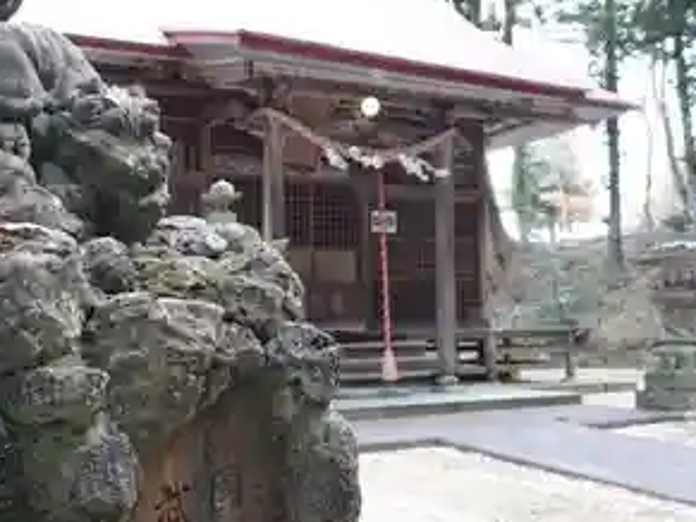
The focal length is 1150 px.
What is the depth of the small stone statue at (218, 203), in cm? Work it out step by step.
Endpoints: (221, 179), (221, 222)
True span ~ 27.0 cm
Span in pixels = 222 - 179 = 43 px
Distance = focal length * true span / span in pixels = 1150 * 27.0 / 43 = 722.1 cm
